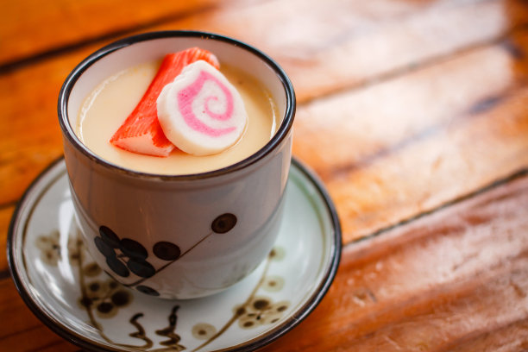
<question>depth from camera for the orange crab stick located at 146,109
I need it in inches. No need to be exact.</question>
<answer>12</answer>
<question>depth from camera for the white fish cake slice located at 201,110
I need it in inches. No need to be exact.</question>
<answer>12</answer>
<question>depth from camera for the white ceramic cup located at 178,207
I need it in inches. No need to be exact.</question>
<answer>11</answer>
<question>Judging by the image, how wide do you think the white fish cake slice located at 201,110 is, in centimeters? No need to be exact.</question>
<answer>3</answer>
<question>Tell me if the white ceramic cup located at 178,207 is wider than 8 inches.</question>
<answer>Nope</answer>
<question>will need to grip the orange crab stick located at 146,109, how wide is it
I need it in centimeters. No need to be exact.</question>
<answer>2</answer>
